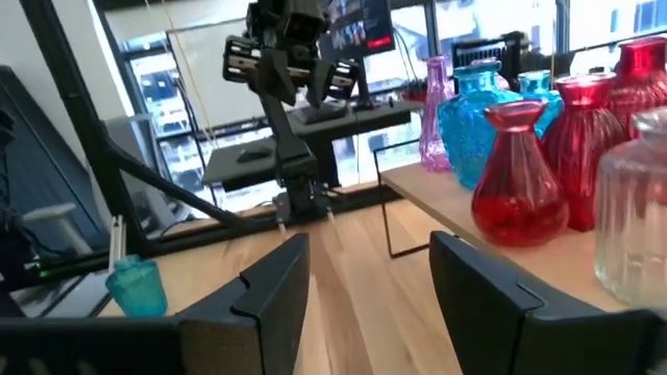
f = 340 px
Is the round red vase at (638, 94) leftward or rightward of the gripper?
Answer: Confirmed: right.
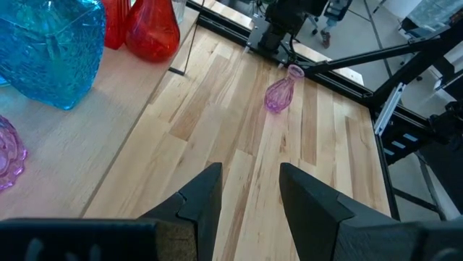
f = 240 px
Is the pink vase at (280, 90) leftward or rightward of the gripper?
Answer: Confirmed: right.
